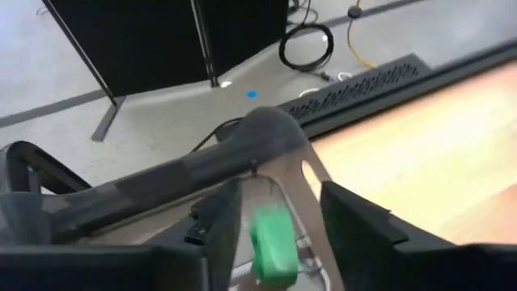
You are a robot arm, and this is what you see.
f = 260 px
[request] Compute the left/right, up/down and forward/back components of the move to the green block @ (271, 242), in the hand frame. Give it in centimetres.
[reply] Left 0.4 centimetres, then down 3.8 centimetres, then forward 1.6 centimetres.
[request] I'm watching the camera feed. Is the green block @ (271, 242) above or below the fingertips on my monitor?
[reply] Below.
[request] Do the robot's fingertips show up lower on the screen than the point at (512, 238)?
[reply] No.
